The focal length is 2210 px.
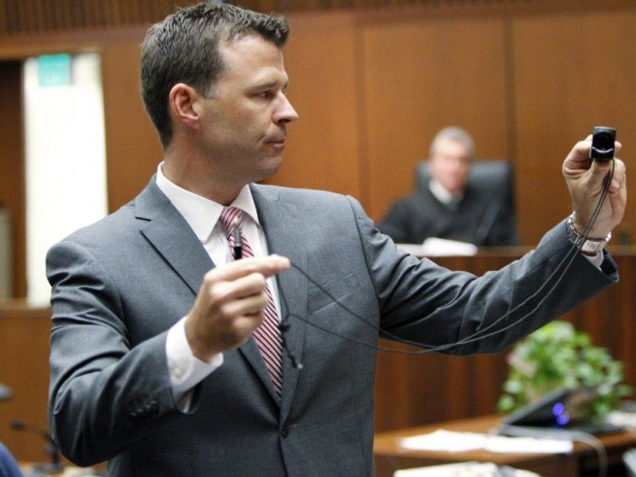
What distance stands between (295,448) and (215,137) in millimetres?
532

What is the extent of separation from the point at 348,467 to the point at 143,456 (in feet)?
1.19

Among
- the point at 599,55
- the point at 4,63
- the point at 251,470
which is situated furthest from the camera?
the point at 4,63

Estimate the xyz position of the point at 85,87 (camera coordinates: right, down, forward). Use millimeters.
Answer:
(-1735, -1125, 16502)

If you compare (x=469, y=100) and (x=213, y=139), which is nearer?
(x=213, y=139)

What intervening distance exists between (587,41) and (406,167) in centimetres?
147

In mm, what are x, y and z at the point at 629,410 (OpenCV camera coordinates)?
(1293, 713, 9155)

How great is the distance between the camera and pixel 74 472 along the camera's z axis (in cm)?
792

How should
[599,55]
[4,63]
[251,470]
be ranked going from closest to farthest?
[251,470] → [599,55] → [4,63]

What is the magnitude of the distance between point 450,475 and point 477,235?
5968 mm

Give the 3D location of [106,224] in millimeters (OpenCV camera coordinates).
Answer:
(-340, -22, 3547)

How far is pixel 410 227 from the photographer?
12.4 metres

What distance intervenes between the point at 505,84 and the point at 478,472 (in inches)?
324

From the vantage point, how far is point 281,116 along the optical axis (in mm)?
3488

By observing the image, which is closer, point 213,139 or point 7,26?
point 213,139

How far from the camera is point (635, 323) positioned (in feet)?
32.5

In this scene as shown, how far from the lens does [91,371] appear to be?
3053 mm

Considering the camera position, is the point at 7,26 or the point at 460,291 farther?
the point at 7,26

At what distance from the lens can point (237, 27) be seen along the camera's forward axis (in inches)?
139

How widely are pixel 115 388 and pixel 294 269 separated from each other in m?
0.76

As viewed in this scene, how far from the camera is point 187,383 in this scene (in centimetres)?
292

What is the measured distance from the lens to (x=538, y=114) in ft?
47.1

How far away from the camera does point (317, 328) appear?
355cm
